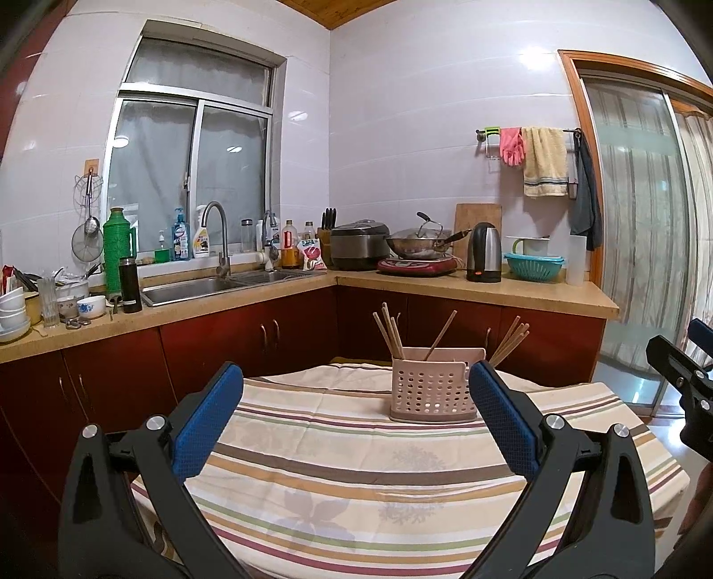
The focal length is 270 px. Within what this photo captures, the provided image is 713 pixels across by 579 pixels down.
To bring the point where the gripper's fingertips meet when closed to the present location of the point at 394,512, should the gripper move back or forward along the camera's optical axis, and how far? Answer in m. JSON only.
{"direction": "forward", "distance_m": 0.159}

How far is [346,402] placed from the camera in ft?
1.928

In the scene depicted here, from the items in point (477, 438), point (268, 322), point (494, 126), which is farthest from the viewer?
point (494, 126)

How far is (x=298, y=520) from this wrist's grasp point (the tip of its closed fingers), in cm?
33.4

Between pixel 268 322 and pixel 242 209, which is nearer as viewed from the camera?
pixel 268 322

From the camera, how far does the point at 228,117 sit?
1382mm

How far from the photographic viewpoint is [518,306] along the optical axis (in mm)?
764

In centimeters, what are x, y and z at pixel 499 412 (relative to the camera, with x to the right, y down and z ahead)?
(5.2, 4.6, 8.3)

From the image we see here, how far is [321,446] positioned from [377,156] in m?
1.680

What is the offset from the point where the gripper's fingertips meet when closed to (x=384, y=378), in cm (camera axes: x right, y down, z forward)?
(7.4, 21.1, 58.1)

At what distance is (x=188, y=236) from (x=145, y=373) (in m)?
0.816

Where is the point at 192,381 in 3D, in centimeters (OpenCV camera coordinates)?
(-52.9, 30.2, 73.0)

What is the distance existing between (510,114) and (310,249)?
1.348 meters

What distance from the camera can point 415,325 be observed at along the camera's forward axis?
102.7cm

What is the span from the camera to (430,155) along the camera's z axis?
143.1 centimetres

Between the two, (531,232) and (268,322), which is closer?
(268,322)

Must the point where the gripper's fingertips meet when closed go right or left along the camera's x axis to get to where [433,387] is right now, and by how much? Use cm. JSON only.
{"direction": "right", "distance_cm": 14.3}

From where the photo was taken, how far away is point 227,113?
137.0cm

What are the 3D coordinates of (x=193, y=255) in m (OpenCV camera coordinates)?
(-0.864, -0.169, 1.254)

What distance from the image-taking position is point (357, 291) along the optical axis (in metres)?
1.184

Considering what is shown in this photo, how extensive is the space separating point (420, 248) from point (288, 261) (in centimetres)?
72.9

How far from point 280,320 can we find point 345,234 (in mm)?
551

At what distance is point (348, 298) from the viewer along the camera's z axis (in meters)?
1.220

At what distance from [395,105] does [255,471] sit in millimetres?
1921

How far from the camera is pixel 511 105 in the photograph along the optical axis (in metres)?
1.062

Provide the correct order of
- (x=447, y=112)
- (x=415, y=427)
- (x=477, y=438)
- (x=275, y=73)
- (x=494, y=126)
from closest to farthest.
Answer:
(x=477, y=438) < (x=415, y=427) < (x=494, y=126) < (x=447, y=112) < (x=275, y=73)

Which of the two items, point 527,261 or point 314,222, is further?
point 314,222
